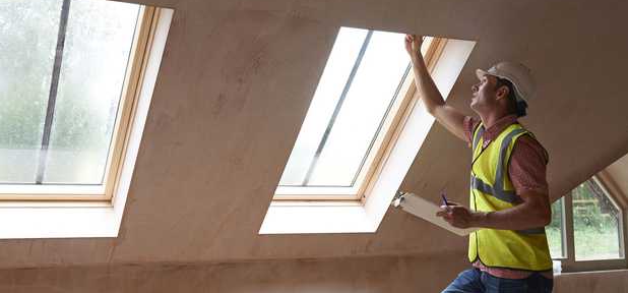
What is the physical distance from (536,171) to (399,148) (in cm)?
121

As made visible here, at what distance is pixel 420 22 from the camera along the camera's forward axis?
277cm

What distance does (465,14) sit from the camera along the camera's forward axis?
2782 mm

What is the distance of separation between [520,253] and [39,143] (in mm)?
2085

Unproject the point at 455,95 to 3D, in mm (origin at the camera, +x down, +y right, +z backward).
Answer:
(-239, 660, -3229)

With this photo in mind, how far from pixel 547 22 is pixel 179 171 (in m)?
1.70

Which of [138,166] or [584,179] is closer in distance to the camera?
[138,166]

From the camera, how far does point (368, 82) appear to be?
137 inches

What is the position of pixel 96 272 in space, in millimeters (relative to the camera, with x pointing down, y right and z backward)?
(598, -1039, -3255)

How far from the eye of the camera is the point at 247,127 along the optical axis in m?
2.95

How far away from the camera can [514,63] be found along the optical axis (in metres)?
2.79

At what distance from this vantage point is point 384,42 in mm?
3326

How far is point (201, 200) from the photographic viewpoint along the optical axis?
3180 mm

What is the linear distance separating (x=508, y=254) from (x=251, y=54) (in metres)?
1.22

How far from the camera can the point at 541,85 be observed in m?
3.30

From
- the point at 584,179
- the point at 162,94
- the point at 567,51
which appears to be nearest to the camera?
the point at 162,94

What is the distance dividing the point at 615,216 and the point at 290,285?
383 cm

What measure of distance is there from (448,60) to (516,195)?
0.88 metres

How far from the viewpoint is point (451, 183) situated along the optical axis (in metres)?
3.74

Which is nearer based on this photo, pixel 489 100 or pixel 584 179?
pixel 489 100

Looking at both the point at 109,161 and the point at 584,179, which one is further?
the point at 584,179

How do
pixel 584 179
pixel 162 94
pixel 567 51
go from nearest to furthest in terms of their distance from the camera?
pixel 162 94, pixel 567 51, pixel 584 179

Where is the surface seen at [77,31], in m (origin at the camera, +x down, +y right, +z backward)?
(-0.46, -0.94, -2.74)
